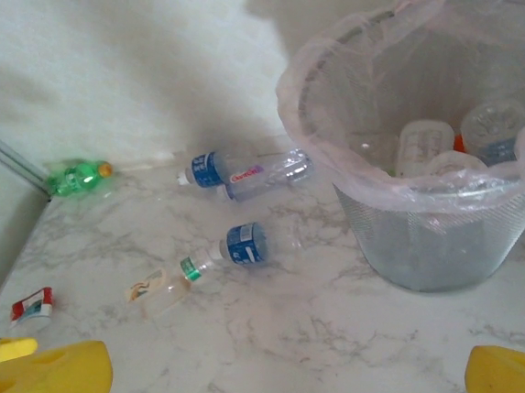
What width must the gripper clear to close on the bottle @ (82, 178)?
About 5.9 centimetres

